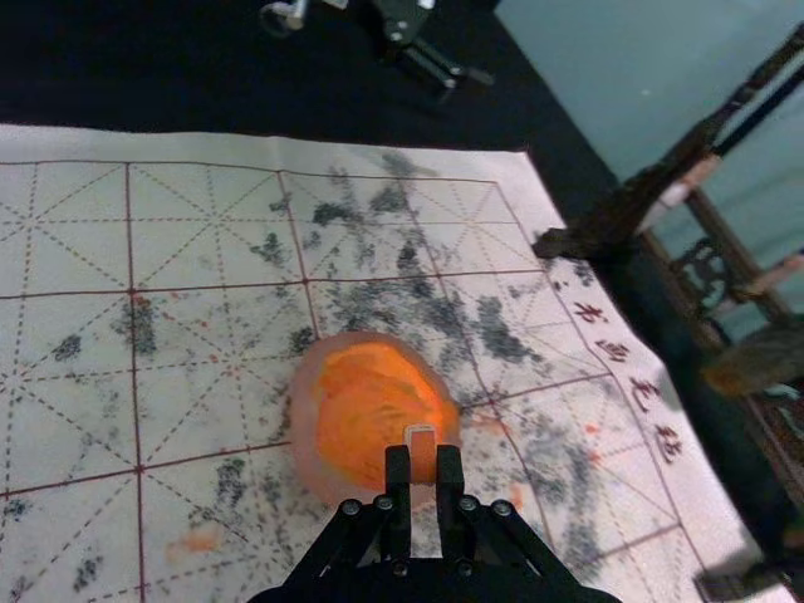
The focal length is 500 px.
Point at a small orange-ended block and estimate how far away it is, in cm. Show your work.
Pixel: (421, 457)
Opposite edges: (420, 425), (420, 484)
Span in pixels = 484 - 425 = 59 px
Physical span ≈ 1.8 cm
Distance = focal length * physical span / span in pixels = 500 * 1.8 / 59 = 15.3 cm
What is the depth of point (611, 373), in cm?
34.6
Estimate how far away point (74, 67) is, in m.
0.35
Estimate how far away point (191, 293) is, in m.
0.28
